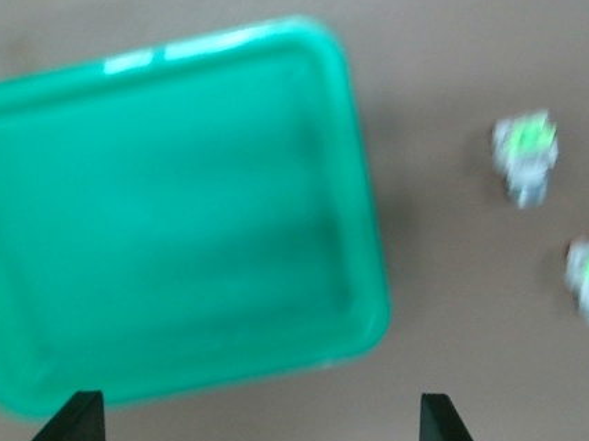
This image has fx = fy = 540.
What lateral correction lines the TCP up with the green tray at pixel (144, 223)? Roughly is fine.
11 cm left or so.
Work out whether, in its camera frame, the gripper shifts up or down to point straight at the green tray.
I'd say up.
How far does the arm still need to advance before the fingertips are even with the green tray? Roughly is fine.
Around 27 cm forward.
